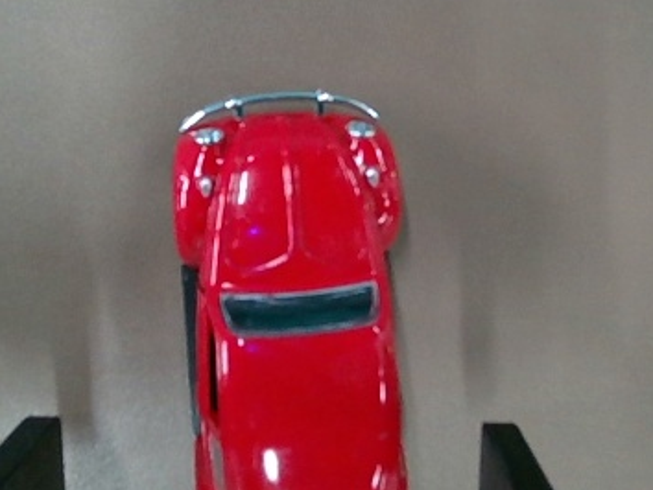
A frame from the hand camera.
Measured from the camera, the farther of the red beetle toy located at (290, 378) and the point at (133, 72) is the point at (133, 72).
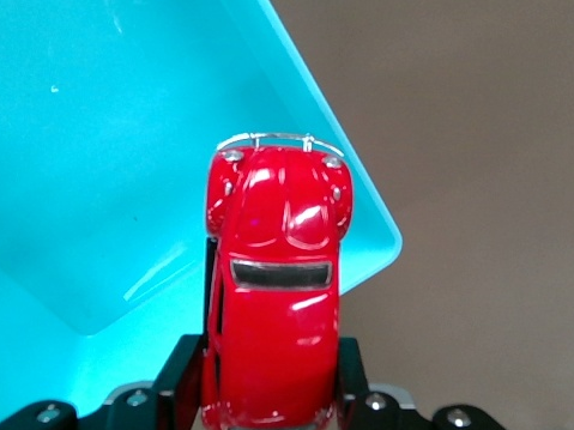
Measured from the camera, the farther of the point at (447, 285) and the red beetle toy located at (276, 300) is the point at (447, 285).
